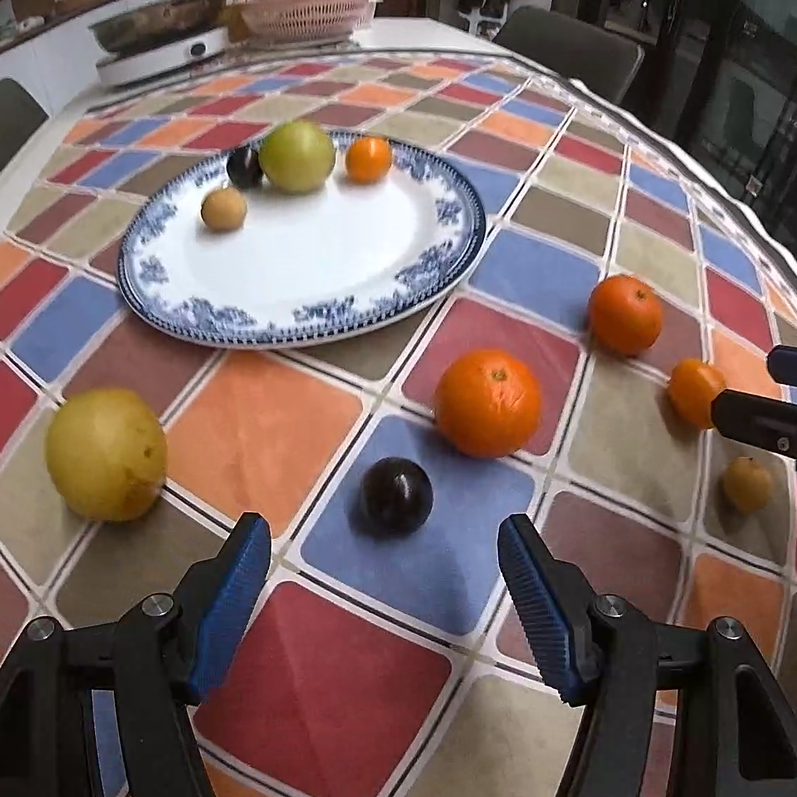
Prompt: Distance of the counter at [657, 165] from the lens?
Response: Depth: 344 millimeters.

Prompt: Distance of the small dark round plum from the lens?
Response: Depth: 135 millimeters.

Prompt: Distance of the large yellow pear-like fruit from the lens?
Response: Depth: 118 millimeters.

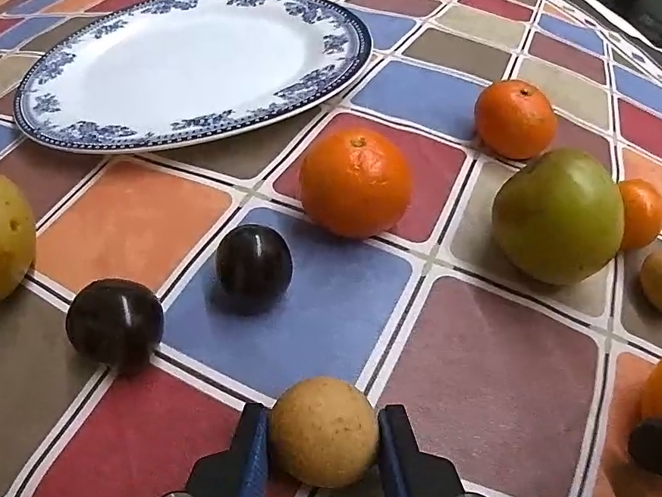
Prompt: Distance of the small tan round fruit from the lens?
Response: Depth: 105 millimeters.

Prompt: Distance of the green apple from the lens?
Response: Depth: 132 millimeters.

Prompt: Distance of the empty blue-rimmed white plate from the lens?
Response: Depth: 190 millimeters.

